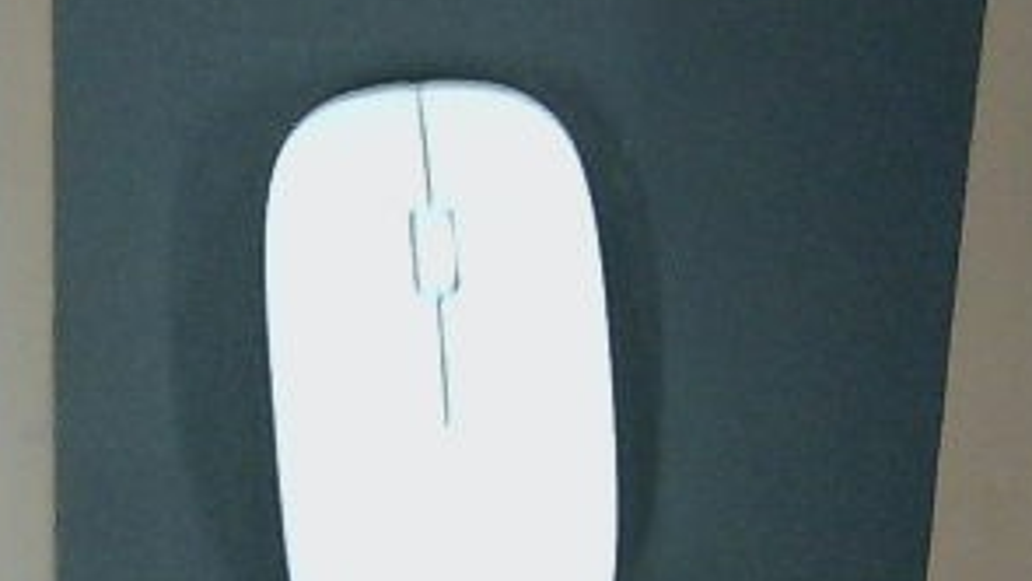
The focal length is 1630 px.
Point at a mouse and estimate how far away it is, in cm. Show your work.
Pixel: (442, 400)
Endpoints: (274, 405), (609, 383)
Apparent span = √((609 - 274)² + (405 - 383)²) = 336 px
Physical span ≈ 5.7 cm
Distance from the camera = focal length · physical span / apparent span = 1630 · 5.7 / 336 = 27.7 cm
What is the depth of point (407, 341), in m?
0.27
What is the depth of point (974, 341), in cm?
30.1
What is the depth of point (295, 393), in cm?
27.2
